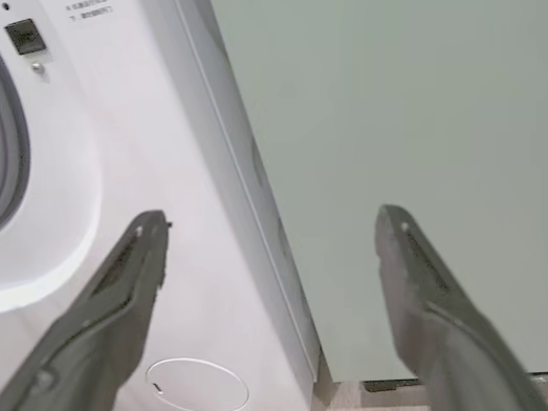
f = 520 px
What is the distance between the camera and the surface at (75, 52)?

The depth is 318 mm.

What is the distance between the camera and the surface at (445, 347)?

The depth is 77 mm.

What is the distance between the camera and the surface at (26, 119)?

The depth is 385 mm.

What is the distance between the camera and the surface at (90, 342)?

The depth is 76 mm.

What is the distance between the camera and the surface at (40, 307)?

The depth is 517 mm.

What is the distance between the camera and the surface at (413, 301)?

The depth is 84 mm.

